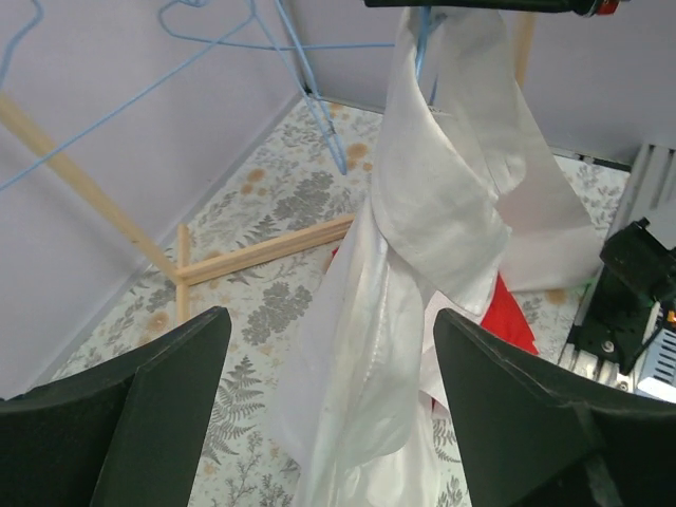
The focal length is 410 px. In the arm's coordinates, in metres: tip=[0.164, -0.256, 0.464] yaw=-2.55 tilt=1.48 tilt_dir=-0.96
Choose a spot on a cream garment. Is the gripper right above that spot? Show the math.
Cream garment: pixel (399, 232)
Going straight down, the gripper lands at: (403, 474)
Offset right in the image ≈ 0.028 m
Offset up in the image ≈ 0.039 m
Image right, in the arm's axes = (cos(yaw), sin(yaw)) = (cos(-2.55), sin(-2.55)) = (-0.830, -0.558)
Image up, in the arm's axes = (-sin(yaw), cos(yaw)) = (0.558, -0.830)
Move = offset right · image right + offset up · image up = 0.028 · (-0.830, -0.558) + 0.039 · (0.558, -0.830) = (-0.001, -0.048) m
Goal = tip + move = (0.164, -0.256) + (-0.001, -0.048) = (0.163, -0.304) m
Distance to move = √((-0.001)² + (-0.048)²) = 0.048 m
Lined up (within 0.02 m)? 0.048 ≥ 0.02, so no
